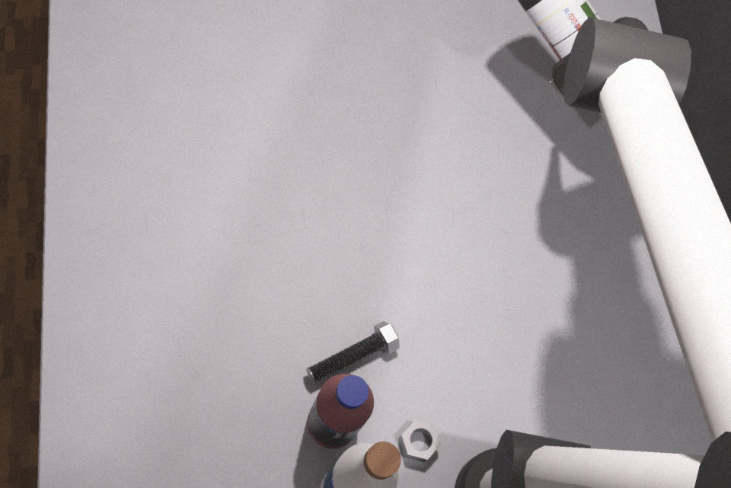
[INFO] Euclidean distance the nut near x=430, y=436 to the bolt near x=356, y=352: 12 cm
[INFO] Euclidean distance the bottle near x=365, y=467 to the point at x=714, y=271: 37 cm
[INFO] farther from viewpoint the bottle near x=365, y=467 vs the bolt near x=356, y=352: the bolt
[INFO] camera depth of the nut near x=430, y=436: 108 cm
[INFO] straight-line distance the point at x=523, y=198 to the point at x=400, y=12: 30 cm
[INFO] the point at x=340, y=369 depth (from camera): 109 cm
[INFO] the point at x=559, y=258 depth value: 119 cm
